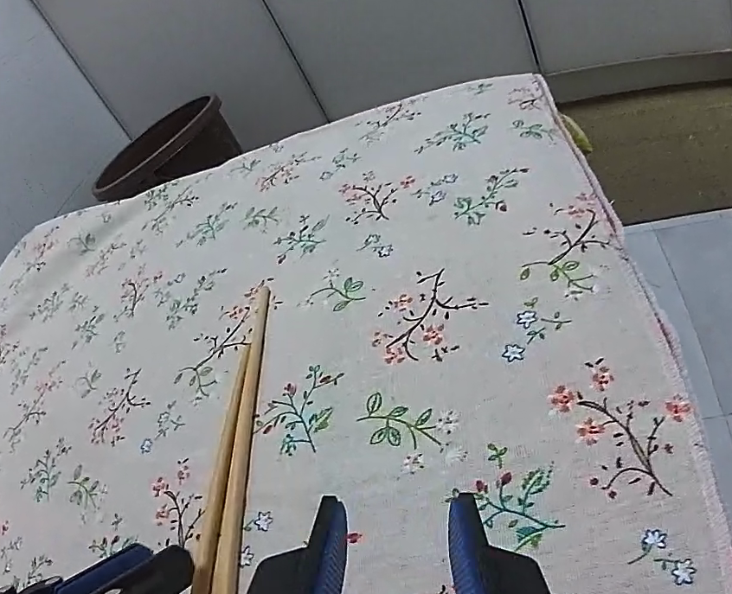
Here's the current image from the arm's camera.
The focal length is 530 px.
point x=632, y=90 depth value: 873 mm
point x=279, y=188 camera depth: 390 mm
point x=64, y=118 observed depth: 855 mm
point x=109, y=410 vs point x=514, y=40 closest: Point x=109, y=410
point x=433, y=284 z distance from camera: 260 mm
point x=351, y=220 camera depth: 325 mm
